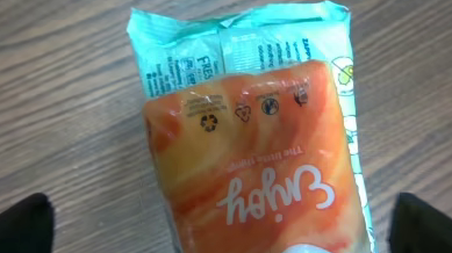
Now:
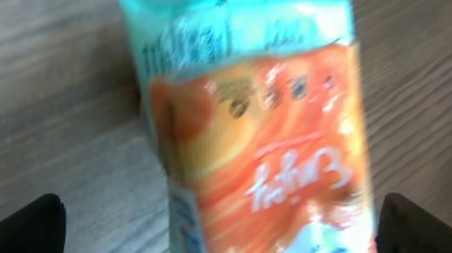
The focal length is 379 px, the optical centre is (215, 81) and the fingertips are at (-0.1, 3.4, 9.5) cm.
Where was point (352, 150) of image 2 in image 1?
[337, 168]
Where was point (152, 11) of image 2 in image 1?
[156, 41]
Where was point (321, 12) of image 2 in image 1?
[319, 33]
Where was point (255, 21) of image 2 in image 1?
[250, 45]
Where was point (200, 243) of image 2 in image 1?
[180, 252]
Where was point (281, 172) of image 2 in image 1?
[259, 188]
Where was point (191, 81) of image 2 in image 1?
[163, 97]
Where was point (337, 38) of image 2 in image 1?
[335, 58]
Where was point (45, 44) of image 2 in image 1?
[106, 82]
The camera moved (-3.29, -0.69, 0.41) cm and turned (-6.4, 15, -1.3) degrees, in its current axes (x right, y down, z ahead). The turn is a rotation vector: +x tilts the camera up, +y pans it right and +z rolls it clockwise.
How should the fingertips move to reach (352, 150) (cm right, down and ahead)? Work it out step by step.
Same point in image 1: (337, 168)
Lens distortion: small
Corrected for the turn = (337, 168) rotated by (6.4, -15, 1.3) degrees = (231, 123)
Disparity in x = 231 - 352 = -121 px
Pixels from centre = 231 - 215 = 16 px
Depth = (focal length * move right - pixels from centre * move ahead) / disparity = (379 * (-3.29) - 16 * 0.41) / (-121) = (-1246.91 - 6.56) / (-121) = -1253.47 / (-121) = 10.4 cm
Right of the camera = (x - centre x) * depth / focal length = (352 - 215) * 10.4 / 379 = 3.8 cm
Down from the camera = (y - centre y) * depth / focal length = (150 - 81) * 10.4 / 379 = 1.9 cm
From the fingertips = (right, down, depth) - fingertips = (3.8, 1.9, 10.4) - (-0.1, 3.4, 9.5) = (3.9, -1.5, 0.9) cm
Between the fingers? maybe
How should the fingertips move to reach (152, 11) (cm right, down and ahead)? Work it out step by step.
Same point in image 1: (156, 41)
Lens distortion: small
Corrected for the turn = (156, 41) rotated by (6.4, -15, 1.3) degrees = (47, -10)
Disparity in x = 47 - 152 = -105 px
Pixels from centre = 47 - 215 = -168 px
Depth = (focal length * move right - pixels from centre * move ahead) / disparity = (379 * (-3.29) - (-168) * 0.41) / (-105) = (-1246.91 - (-68.88)) / (-105) = -1178.03 / (-105) = 11.2 cm
Right of the camera = (x - centre x) * depth / focal length = (152 - 215) * 11.2 / 379 = -1.9 cm
Down from the camera = (y - centre y) * depth / focal length = (11 - 81) * 11.2 / 379 = -2.1 cm
From the fingertips = (right, down, depth) - fingertips = (-1.9, -2.1, 11.2) - (-0.1, 3.4, 9.5) = (-1.8, -5.5, 1.7) cm
Between the fingers? no
